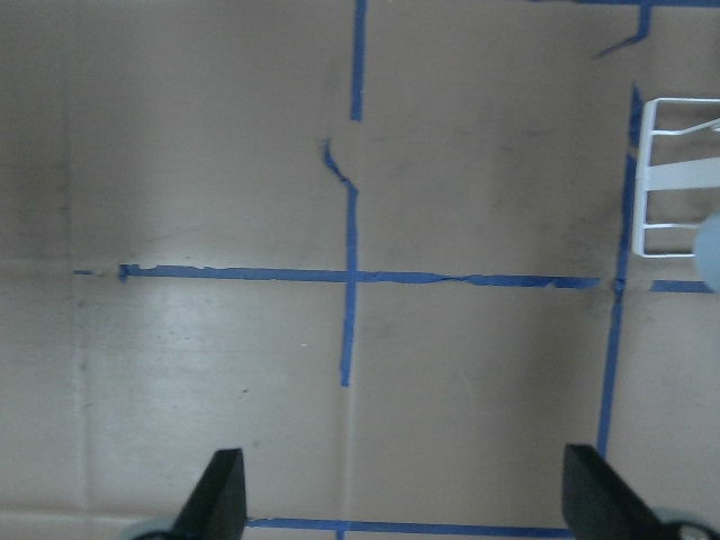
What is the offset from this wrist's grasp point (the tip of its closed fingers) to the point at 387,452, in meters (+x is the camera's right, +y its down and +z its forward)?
(0.009, 0.114, 0.326)

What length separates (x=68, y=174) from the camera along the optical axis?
0.457m

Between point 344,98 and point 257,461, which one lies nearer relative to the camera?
point 344,98

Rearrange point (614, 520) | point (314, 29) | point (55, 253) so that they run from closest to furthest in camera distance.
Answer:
1. point (614, 520)
2. point (314, 29)
3. point (55, 253)

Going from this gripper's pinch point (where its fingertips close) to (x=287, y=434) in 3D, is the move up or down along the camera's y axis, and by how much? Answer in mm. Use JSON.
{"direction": "down", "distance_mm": 97}

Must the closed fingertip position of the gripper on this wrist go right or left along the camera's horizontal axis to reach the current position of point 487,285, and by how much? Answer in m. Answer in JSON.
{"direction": "right", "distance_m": 0.097}

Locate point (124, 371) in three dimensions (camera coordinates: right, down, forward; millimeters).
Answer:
(-224, 97, 479)

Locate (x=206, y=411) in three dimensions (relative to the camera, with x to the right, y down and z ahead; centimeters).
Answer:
(-14.9, 13.4, 48.3)

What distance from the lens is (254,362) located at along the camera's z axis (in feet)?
1.564

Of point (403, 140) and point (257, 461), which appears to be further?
point (257, 461)

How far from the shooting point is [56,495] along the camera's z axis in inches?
19.55

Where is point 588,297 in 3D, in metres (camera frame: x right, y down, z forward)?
(0.198, 0.028, 0.464)

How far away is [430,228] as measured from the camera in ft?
1.504

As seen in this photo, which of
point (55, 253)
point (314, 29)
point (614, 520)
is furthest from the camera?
point (55, 253)

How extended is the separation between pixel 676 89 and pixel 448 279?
0.824ft

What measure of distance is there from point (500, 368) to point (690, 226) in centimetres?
20.5

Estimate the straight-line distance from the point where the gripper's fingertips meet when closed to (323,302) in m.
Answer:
0.314

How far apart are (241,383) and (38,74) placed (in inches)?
12.68

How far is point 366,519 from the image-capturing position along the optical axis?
1.623ft

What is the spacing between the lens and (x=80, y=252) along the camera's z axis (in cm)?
46.6

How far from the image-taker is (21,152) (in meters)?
0.455

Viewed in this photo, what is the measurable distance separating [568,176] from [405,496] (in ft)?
1.080

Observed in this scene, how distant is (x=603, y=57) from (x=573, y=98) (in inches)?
1.62

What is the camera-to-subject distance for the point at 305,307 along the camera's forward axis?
18.47 inches

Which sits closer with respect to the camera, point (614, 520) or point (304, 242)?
point (614, 520)

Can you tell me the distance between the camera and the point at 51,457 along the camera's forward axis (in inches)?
19.35

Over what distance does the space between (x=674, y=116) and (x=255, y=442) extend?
0.471 m
